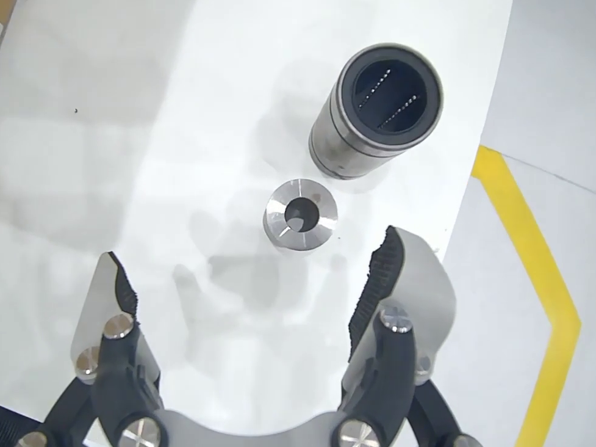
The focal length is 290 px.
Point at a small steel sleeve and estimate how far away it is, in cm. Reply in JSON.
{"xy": [300, 221], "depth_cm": 15.6}
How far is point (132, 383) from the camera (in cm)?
7.0
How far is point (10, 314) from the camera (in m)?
0.202
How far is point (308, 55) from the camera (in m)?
0.200
